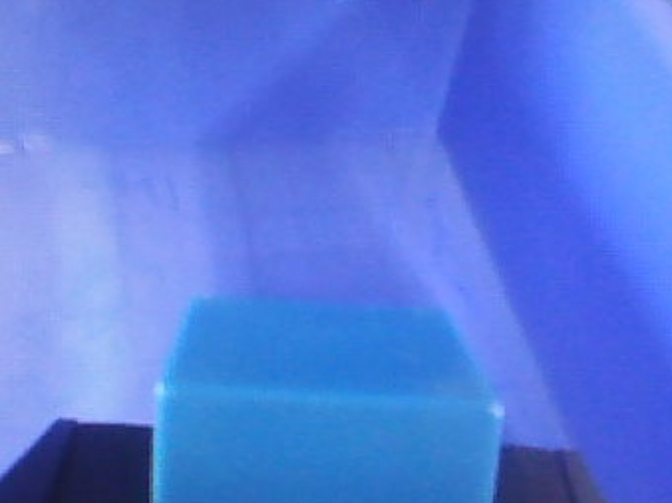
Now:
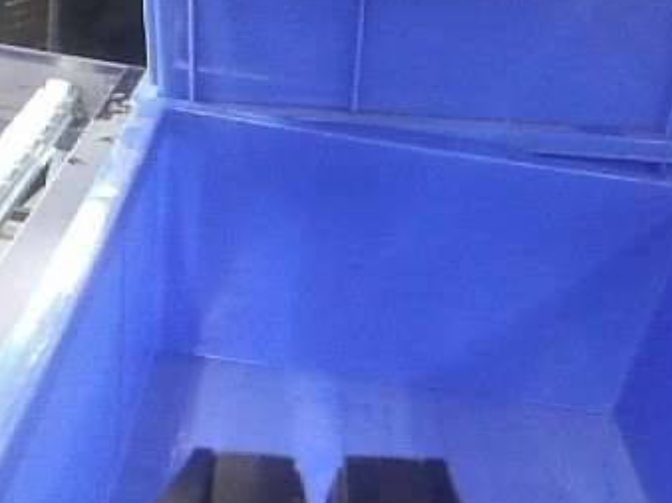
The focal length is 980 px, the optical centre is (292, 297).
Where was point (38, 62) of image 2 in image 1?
out of view
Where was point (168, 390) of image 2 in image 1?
out of view
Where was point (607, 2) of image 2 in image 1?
out of view
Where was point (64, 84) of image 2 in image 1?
out of view
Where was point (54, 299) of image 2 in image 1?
out of view
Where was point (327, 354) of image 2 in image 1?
[86, 124]
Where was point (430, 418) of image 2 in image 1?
[226, 181]
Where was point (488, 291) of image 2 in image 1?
[268, 11]
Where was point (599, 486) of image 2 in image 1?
[427, 227]
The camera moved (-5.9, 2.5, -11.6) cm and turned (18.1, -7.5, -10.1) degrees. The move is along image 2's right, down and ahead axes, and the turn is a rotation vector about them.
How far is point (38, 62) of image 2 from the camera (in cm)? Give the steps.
In image 1: out of view, so can't triangulate
Depth by eye ~ 106.3 cm
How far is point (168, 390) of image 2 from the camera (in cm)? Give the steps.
In image 1: out of view, so can't triangulate
Depth by eye ~ 61.8 cm
